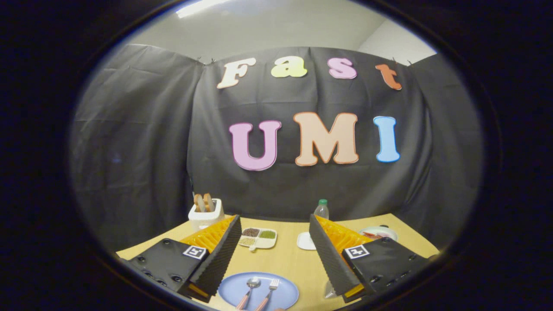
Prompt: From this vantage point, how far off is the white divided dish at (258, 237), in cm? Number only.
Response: 49.7

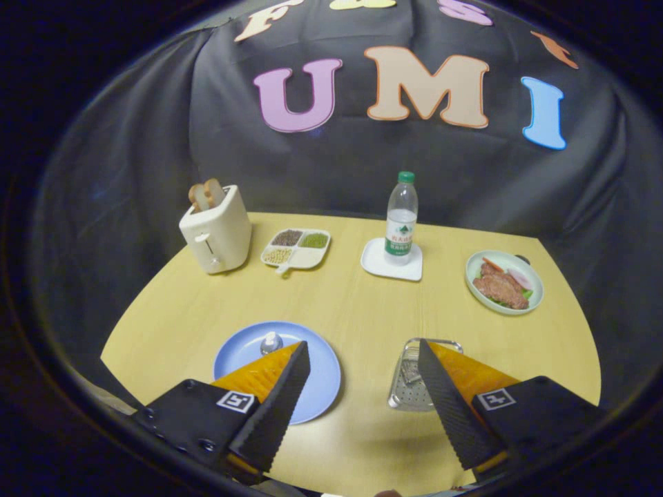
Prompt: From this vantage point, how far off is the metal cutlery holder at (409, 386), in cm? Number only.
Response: 24.4

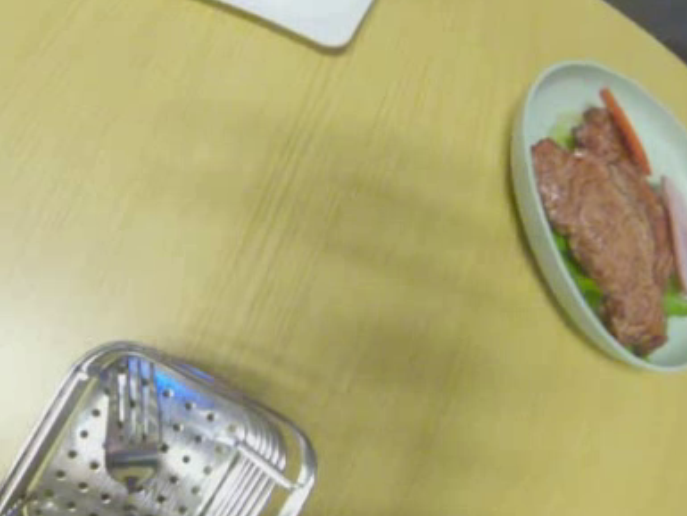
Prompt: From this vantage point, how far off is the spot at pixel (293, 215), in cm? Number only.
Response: 29.0

